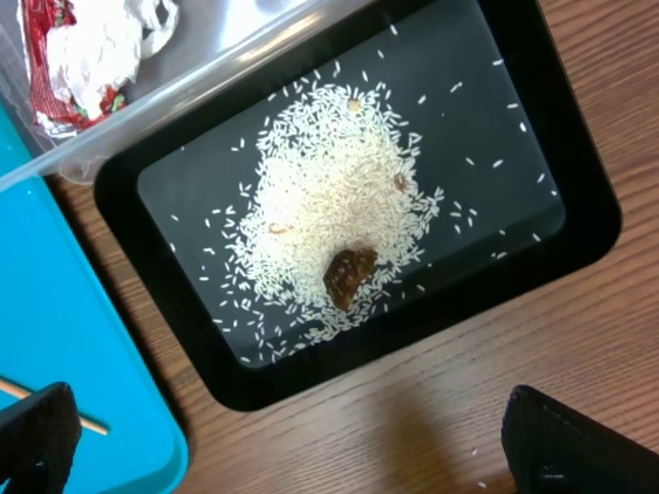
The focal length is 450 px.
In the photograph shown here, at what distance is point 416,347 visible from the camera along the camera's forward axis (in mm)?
325

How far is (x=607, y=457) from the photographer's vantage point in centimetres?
6.9

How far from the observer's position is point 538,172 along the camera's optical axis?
0.297 m

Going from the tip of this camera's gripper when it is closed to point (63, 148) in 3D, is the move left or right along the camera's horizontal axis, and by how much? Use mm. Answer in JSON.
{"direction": "left", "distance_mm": 113}

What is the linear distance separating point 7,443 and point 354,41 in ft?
0.880

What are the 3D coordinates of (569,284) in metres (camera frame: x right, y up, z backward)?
(0.161, -0.025, -0.315)

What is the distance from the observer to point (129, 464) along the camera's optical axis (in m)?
0.348

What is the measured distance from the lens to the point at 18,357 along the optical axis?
0.326m

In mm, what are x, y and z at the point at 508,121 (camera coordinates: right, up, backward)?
(112, 79, -289)

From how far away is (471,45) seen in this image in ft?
0.914

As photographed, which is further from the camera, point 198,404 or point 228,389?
point 198,404

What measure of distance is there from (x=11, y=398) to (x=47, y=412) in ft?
1.108

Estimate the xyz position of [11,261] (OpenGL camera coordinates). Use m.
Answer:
(-0.236, -0.011, -0.308)

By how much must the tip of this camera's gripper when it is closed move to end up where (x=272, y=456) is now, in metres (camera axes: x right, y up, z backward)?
(-0.036, -0.130, -0.252)

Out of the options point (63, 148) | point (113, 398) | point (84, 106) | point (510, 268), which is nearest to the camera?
point (63, 148)

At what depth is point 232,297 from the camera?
1.033 ft

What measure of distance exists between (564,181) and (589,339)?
0.374 feet

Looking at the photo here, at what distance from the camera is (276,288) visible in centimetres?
31.3

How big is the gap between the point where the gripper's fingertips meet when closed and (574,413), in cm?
5.4

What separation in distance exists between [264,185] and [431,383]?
0.186m

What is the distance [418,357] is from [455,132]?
15.7cm

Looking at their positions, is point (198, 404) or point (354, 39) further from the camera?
point (198, 404)

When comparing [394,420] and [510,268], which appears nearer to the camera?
[510,268]

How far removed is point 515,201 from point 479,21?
11.3cm

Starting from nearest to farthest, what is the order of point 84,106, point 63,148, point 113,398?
point 63,148 < point 84,106 < point 113,398

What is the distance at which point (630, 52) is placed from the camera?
28.3cm

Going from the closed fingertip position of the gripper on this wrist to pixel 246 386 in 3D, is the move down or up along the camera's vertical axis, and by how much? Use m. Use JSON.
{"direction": "down", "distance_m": 0.067}
